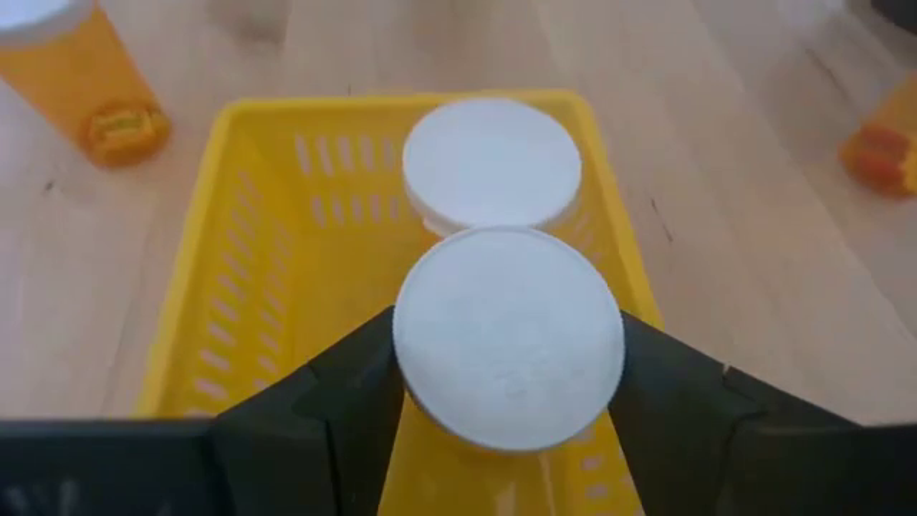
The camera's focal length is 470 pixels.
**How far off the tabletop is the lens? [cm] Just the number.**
15.4

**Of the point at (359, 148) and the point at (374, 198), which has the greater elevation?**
point at (359, 148)

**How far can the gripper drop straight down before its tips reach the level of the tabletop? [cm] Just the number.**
5.1

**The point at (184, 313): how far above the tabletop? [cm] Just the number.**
5.6

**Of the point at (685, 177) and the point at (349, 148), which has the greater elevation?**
point at (349, 148)

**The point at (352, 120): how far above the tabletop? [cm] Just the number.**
5.2

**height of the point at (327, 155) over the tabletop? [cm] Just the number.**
4.1

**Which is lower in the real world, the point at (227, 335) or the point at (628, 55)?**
point at (628, 55)

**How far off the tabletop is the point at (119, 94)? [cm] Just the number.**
2.8

